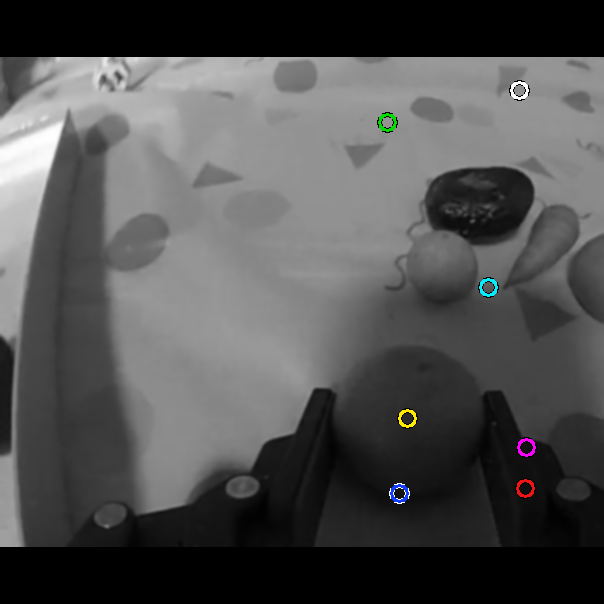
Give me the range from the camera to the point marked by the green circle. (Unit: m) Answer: 0.261 meters, roughly.
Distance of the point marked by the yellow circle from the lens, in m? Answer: Maybe 0.095 meters.
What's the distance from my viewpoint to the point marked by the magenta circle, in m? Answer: 0.085 meters or so.
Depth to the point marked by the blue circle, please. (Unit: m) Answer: I'd say 0.099 meters.
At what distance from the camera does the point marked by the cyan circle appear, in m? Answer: Around 0.160 meters.
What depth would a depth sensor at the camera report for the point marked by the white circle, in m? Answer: 0.282 meters.
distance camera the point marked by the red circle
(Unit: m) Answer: 0.072 meters, roughly.
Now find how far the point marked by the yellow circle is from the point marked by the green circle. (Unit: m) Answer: approx 0.218 meters
